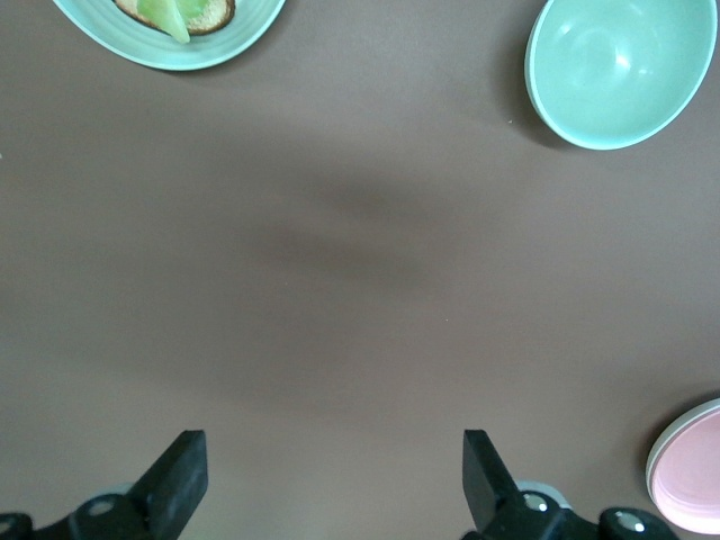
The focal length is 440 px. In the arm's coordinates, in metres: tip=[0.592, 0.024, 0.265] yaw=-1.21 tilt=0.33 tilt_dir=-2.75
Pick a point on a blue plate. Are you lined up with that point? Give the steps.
Blue plate: pixel (128, 38)
Going straight down, the gripper lands at: (347, 224)
Error right in the picture ≈ -0.167 m
Error up in the picture ≈ 0.160 m
Picture right, in the arm's axes = (cos(yaw), sin(yaw)) = (cos(-1.21), sin(-1.21)) = (0.353, -0.936)
Picture up, in the arm's axes = (-sin(yaw), cos(yaw)) = (0.936, 0.353)
Move = error right × picture right + error up × picture up = -0.167 × (0.353, -0.936) + 0.160 × (0.936, 0.353) = (0.091, 0.213) m
Goal = tip + move = (0.592, 0.024) + (0.091, 0.213) = (0.683, 0.237) m
Distance to move = √(0.091² + 0.213²) = 0.232 m
Lined up (within 0.02 m)? 0.232 ≥ 0.02, so no
